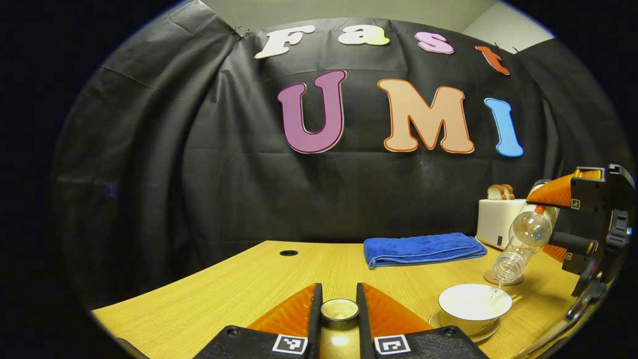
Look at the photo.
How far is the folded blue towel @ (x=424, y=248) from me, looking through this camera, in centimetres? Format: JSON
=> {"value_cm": 44.8}
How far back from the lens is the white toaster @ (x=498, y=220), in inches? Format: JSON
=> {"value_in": 14.7}
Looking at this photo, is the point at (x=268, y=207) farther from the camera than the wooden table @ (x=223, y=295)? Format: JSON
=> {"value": true}
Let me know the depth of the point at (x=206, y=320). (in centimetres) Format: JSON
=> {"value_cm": 16.1}
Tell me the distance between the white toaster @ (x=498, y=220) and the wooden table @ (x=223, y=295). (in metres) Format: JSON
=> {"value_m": 0.684}
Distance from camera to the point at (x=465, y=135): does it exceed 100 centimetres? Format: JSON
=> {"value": false}
